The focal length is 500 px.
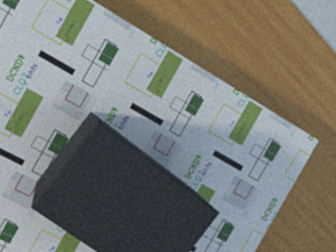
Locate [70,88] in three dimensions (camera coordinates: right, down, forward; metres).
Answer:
(-0.051, -0.020, 0.263)

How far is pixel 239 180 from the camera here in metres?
0.288

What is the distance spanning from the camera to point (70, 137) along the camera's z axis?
263 millimetres

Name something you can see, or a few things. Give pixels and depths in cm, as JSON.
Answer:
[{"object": "box", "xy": [122, 203], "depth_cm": 22.1}, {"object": "book", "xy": [31, 104], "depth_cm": 25.9}]

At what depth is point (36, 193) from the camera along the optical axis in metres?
0.230

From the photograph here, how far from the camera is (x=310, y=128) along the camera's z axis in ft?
1.034

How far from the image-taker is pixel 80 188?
0.216 m

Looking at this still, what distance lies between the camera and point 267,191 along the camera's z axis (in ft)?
0.960

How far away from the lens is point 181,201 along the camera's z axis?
22.6cm

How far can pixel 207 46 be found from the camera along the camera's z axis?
0.295 metres

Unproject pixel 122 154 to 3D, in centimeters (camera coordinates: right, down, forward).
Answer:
(-2.0, 1.3, 21.8)
